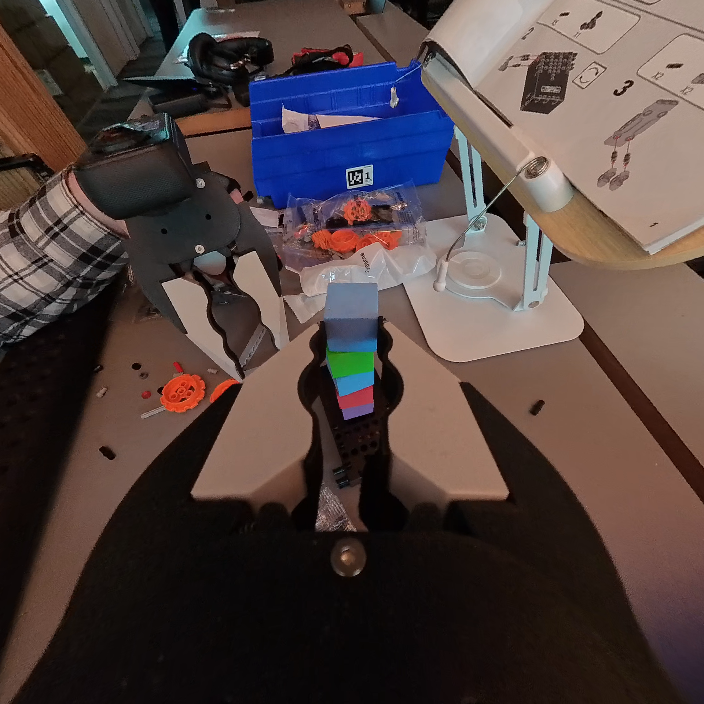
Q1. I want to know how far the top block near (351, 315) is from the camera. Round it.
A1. The camera is separated from the top block near (351, 315) by 14 centimeters.

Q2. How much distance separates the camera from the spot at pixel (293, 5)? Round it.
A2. The range from the camera to the spot at pixel (293, 5) is 116 centimeters.

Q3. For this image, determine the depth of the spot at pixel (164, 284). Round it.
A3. The camera sees the spot at pixel (164, 284) at a depth of 21 centimeters.

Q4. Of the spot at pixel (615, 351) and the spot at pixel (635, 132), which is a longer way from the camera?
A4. Between the spot at pixel (615, 351) and the spot at pixel (635, 132), the one lying at greater depth is the spot at pixel (615, 351).

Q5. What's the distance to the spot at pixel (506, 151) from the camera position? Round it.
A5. The photo places the spot at pixel (506, 151) at a depth of 17 centimeters.

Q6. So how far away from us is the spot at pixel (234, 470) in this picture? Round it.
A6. The estimated depth of the spot at pixel (234, 470) from the camera is 7 centimeters.

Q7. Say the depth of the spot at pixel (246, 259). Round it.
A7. The distance from the camera to the spot at pixel (246, 259) is 23 centimeters.

